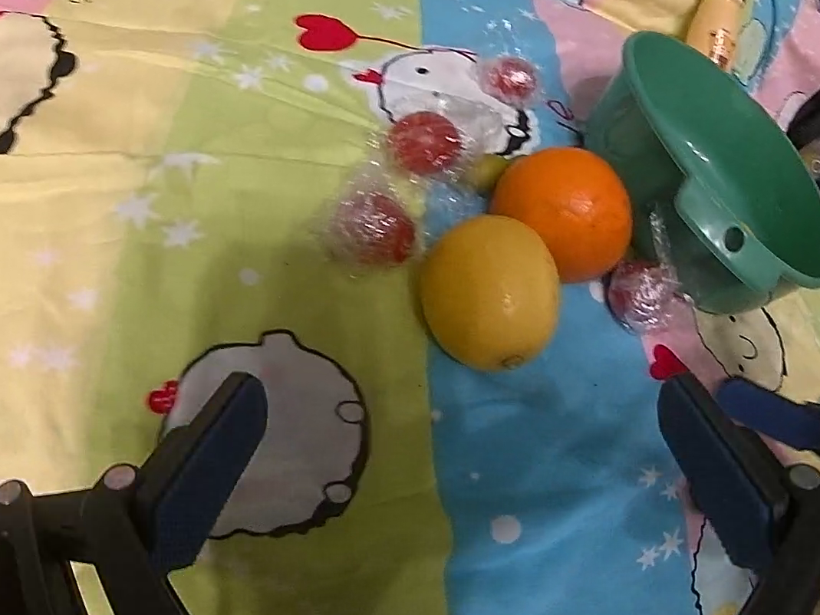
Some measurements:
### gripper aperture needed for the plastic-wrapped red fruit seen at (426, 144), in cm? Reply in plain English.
The plastic-wrapped red fruit seen at (426, 144) measures 3.4 cm across.

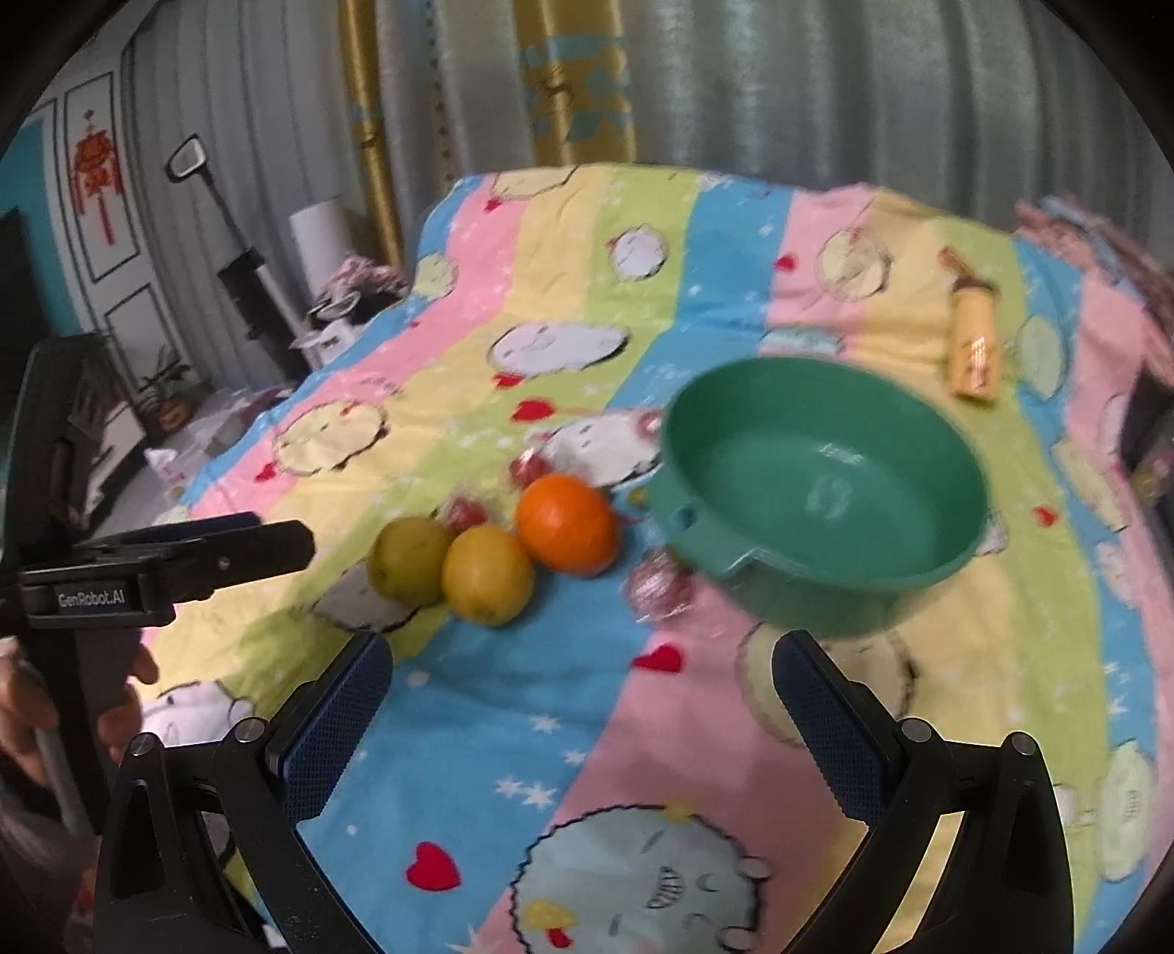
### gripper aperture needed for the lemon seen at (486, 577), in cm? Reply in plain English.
The lemon seen at (486, 577) measures 5.4 cm across.

